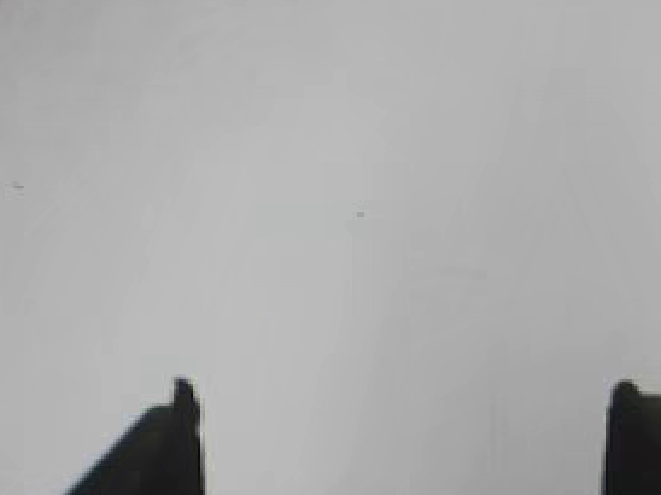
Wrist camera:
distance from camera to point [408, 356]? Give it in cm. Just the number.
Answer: 37.1
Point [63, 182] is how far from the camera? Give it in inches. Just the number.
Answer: 16.0
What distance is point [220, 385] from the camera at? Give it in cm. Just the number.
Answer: 36.6
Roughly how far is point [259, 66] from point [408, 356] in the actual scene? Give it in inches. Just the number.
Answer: 5.1
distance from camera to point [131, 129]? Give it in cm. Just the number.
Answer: 42.0
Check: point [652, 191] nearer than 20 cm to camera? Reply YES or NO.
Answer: NO.
